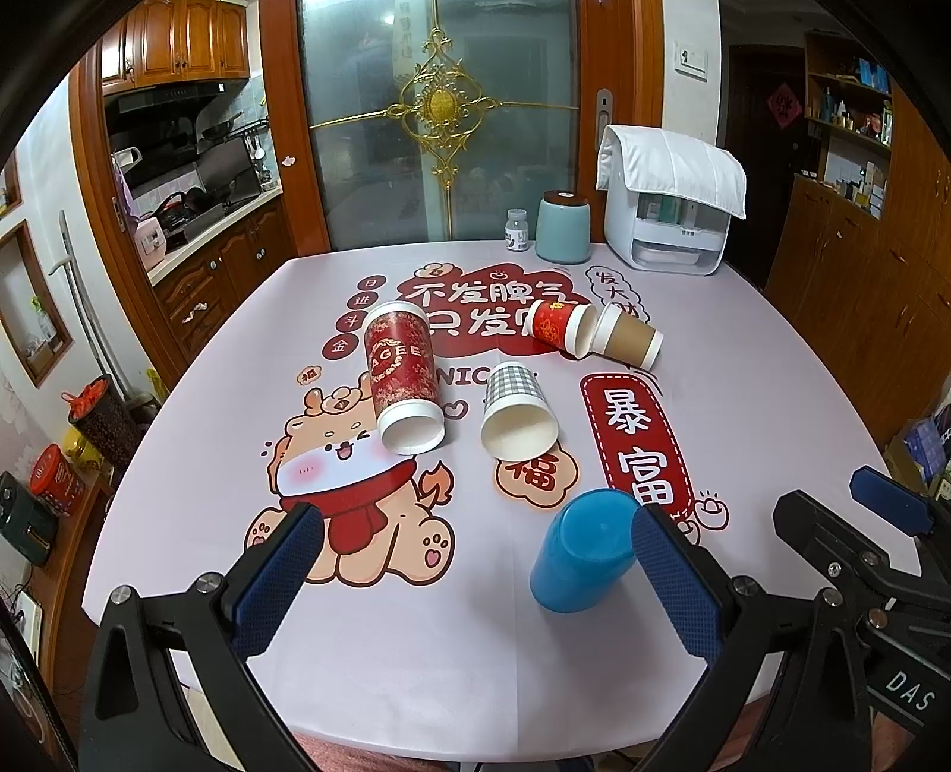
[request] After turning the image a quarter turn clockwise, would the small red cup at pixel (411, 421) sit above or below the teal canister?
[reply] Above
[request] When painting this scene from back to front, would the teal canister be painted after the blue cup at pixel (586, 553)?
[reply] No
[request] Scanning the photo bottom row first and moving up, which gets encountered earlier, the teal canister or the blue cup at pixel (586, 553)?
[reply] The blue cup
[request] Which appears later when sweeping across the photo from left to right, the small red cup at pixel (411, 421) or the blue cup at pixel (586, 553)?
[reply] The blue cup
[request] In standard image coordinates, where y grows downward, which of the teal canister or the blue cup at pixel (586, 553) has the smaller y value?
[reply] The teal canister
